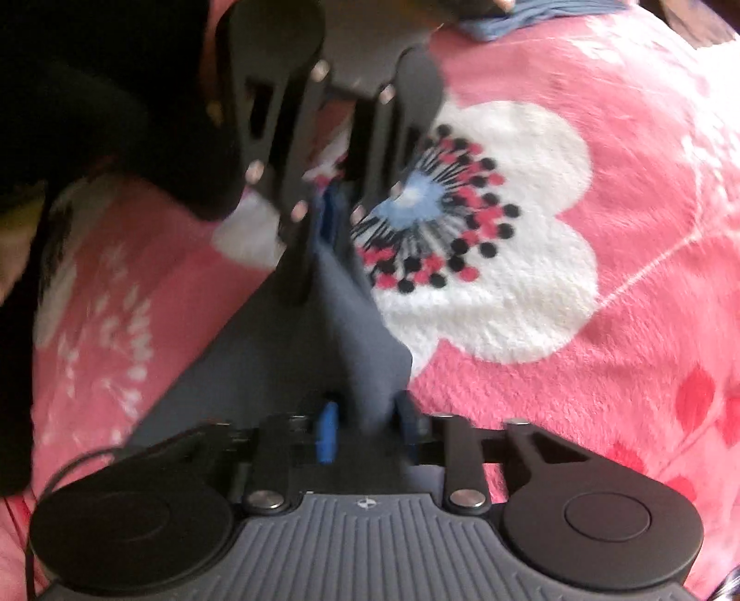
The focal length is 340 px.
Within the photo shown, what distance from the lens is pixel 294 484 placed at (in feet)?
0.206

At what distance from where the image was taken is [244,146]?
4.20 inches

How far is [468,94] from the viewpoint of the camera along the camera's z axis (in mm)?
197

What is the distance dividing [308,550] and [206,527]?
1.8 cm

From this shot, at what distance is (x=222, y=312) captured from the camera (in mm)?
203

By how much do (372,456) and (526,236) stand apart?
144 mm

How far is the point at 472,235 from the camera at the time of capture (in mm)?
185

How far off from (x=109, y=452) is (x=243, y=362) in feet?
0.486

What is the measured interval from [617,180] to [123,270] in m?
0.371

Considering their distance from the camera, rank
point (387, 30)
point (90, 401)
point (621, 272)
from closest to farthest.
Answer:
point (387, 30)
point (621, 272)
point (90, 401)

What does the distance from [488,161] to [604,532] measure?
204 mm

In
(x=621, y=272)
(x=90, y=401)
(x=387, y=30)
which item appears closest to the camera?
(x=387, y=30)

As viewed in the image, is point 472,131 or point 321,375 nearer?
point 321,375

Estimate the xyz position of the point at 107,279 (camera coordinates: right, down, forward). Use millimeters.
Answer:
(-220, -33, 229)

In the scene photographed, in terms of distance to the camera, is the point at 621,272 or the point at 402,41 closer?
the point at 402,41

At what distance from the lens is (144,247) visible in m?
0.227

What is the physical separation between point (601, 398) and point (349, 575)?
0.615ft

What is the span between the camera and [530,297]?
17.4cm

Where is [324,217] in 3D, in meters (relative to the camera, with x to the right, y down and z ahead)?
(-0.020, -0.046, 0.151)

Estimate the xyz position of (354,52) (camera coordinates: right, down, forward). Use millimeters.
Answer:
(-6, -116, 117)

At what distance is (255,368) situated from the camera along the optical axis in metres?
0.174

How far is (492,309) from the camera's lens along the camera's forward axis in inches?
6.97

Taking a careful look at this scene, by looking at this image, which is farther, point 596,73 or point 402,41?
point 596,73
